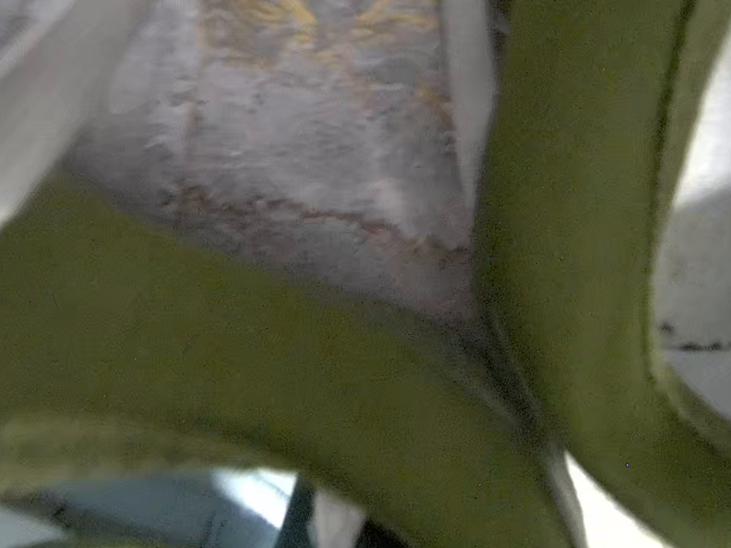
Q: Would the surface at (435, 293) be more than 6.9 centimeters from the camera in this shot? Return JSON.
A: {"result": true}
